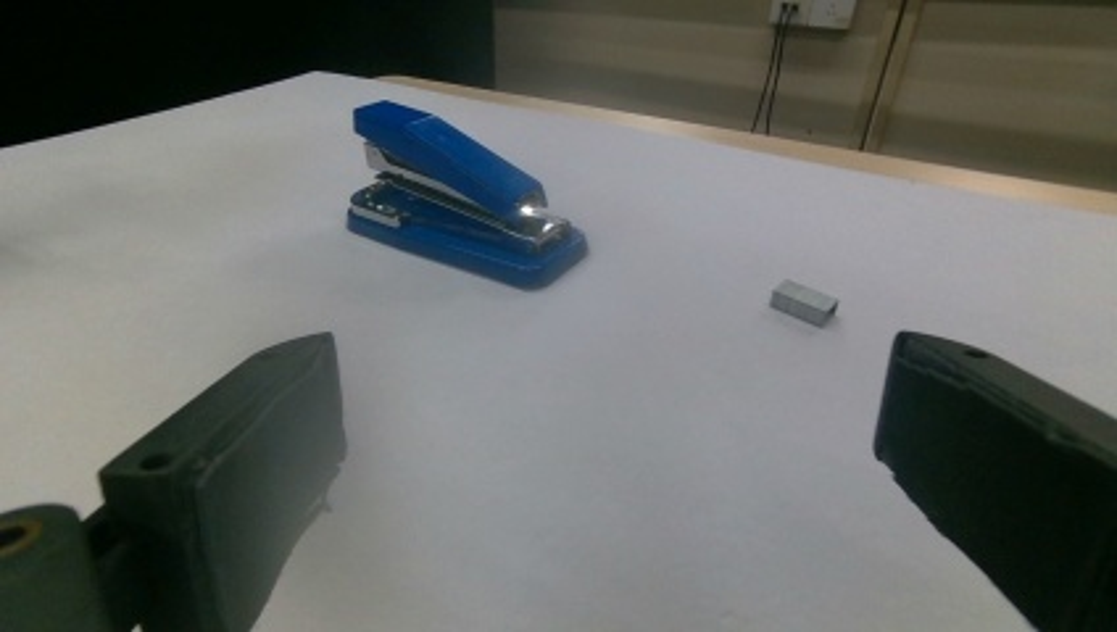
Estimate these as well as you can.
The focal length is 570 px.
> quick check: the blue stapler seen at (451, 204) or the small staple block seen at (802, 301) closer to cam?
the small staple block
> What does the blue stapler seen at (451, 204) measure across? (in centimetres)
around 6 centimetres
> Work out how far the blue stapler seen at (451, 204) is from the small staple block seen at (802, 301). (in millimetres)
around 168 millimetres
